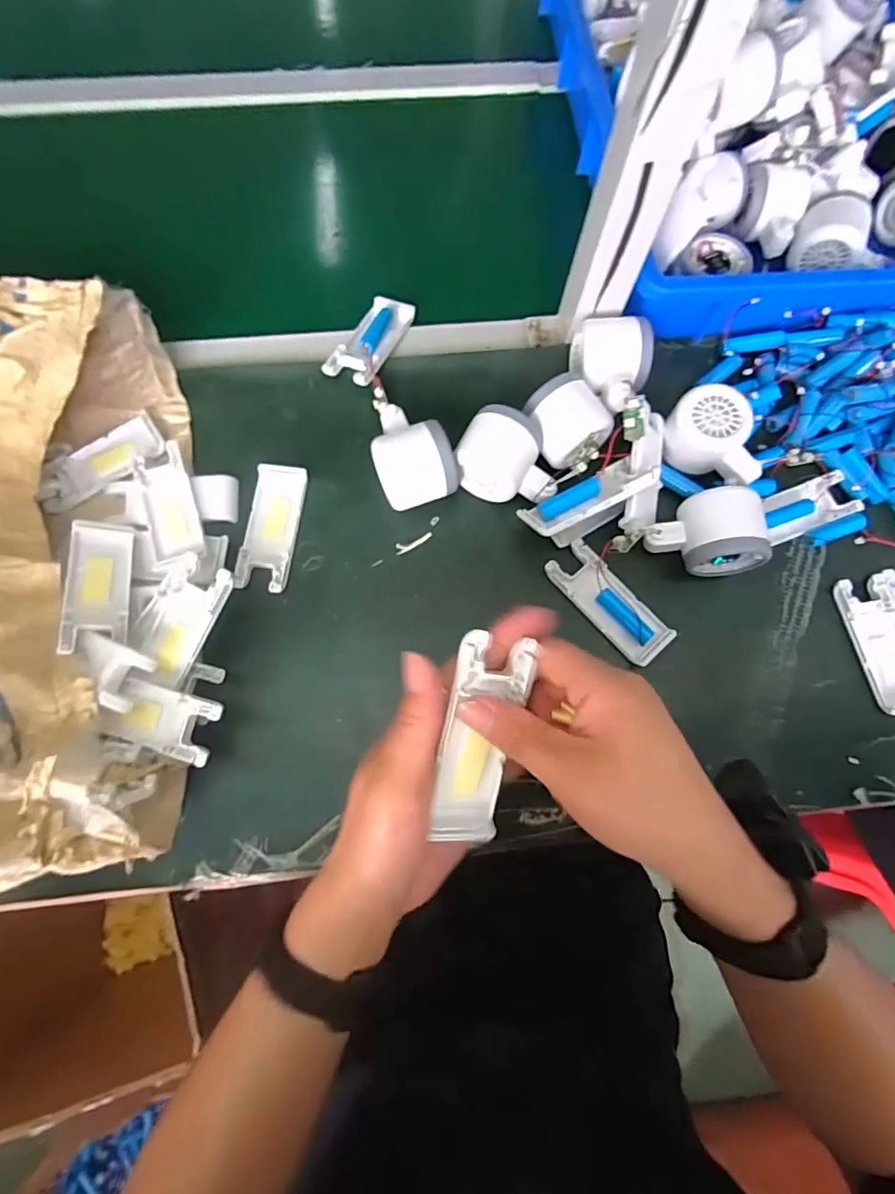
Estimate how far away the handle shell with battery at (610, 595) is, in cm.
39.5
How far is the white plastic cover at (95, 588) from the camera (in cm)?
36.6
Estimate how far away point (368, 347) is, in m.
0.436
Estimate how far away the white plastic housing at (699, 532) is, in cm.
39.8
